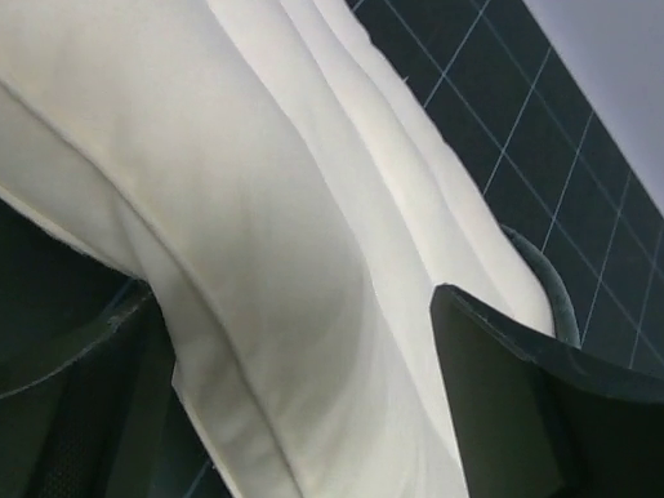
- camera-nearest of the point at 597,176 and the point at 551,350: point at 551,350
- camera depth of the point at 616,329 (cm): 60.4
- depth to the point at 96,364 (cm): 8.9
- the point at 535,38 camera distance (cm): 57.8
